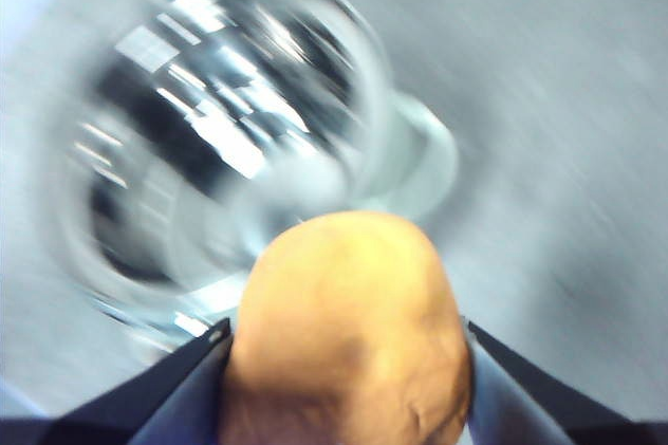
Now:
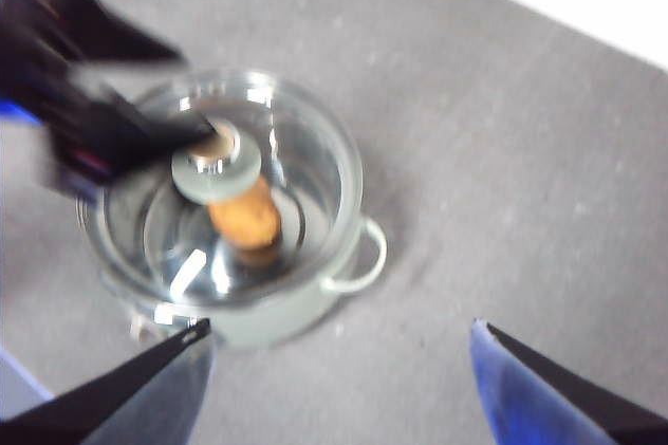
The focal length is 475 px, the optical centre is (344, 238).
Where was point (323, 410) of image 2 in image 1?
hidden
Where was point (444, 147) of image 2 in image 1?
[512, 14]
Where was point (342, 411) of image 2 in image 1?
hidden
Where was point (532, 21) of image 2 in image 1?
out of view
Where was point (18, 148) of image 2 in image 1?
[38, 191]
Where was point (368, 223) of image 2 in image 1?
[412, 109]
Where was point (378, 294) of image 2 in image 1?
[473, 228]
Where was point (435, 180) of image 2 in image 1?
[513, 57]
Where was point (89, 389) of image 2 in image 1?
on the gripper
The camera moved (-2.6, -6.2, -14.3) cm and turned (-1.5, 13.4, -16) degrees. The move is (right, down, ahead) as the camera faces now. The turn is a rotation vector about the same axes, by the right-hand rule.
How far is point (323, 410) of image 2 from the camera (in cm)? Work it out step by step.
In image 1: hidden, so can't triangulate
Depth ≈ 46.4 cm
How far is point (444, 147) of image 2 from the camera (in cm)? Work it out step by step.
In image 1: (512, 14)
Lens distortion: small
Corrected for the turn = (512, 14) rotated by (1.5, -13.4, 16) degrees = (450, 51)
Disparity in y = 51 - 147 = -96 px
Pixels from centre = 51 - 238 = -187 px
Depth = (focal length * move down - pixels from centre * move ahead) / disparity = (475 * (-6.2) - (-187) * (-14.3)) / (-96) = (-2945 - 2674.1) / (-96) = -5619.1 / (-96) = 58.5 cm
